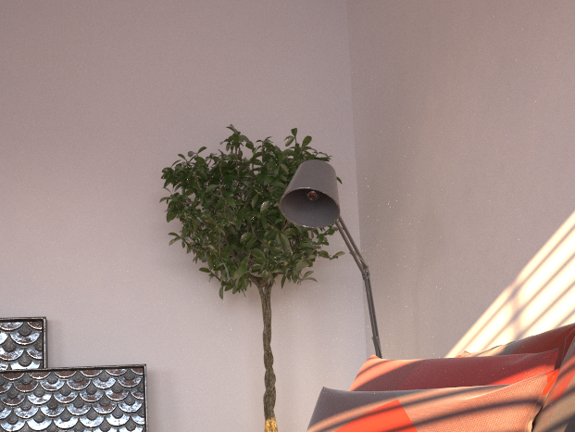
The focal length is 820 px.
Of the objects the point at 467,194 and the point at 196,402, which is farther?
the point at 196,402

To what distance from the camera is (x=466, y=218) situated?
2.89 meters

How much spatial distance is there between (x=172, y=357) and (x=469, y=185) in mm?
1644

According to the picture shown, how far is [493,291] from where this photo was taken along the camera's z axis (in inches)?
105

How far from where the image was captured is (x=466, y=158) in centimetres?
290

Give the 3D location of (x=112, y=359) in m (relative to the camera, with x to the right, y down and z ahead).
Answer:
(-0.80, 0.65, 3.69)

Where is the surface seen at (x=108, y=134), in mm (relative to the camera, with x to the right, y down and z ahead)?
(-840, -377, 3901)

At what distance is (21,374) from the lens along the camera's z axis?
135 inches

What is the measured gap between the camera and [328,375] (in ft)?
12.8

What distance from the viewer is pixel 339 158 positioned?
4.13 m

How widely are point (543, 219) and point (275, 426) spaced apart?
5.14ft

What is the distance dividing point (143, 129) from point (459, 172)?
166 cm

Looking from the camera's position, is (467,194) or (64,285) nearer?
(467,194)

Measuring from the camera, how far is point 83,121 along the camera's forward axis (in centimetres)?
389

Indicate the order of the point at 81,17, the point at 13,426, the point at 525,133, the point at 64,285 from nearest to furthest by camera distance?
1. the point at 525,133
2. the point at 13,426
3. the point at 64,285
4. the point at 81,17

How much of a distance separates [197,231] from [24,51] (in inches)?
47.0

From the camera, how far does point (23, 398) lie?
3405 mm

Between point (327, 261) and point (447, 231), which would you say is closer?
point (447, 231)

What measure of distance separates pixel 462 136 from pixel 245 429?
172 centimetres

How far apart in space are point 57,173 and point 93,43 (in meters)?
0.66

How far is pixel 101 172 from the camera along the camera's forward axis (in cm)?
386

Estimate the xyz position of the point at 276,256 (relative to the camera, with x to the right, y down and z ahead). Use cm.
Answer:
(-4, 16, 331)

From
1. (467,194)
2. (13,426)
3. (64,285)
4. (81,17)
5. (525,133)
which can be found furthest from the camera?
(81,17)
